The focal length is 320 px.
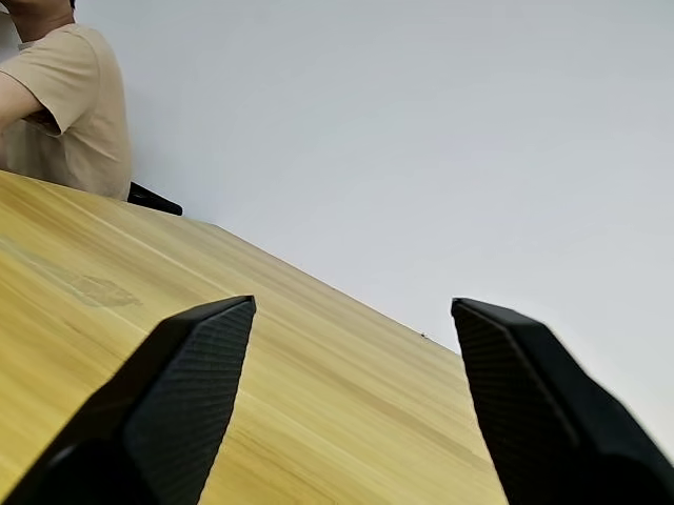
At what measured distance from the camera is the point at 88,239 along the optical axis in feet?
1.292

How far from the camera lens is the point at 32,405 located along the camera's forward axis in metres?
0.160

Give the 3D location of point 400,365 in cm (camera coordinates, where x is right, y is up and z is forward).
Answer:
(9.0, -14.8, 50.7)

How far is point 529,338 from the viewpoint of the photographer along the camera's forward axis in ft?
0.213

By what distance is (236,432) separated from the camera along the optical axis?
218 millimetres

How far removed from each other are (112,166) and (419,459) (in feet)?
2.685

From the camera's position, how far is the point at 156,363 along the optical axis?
0.059 meters

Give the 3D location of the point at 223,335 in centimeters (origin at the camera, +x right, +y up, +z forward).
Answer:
(-3.1, -1.6, 8.1)

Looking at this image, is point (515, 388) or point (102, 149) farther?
point (102, 149)

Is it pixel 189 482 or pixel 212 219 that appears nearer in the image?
pixel 189 482

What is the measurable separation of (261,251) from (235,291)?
29.9 cm

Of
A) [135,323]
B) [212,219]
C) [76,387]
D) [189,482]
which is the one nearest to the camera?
[189,482]

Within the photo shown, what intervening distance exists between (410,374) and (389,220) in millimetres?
329

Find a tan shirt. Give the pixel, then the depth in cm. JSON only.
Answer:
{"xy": [63, 104], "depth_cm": 59.4}

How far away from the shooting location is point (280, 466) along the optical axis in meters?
0.212

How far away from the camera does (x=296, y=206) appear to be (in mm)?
731

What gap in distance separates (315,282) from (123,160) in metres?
0.504

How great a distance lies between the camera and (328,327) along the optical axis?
511 mm
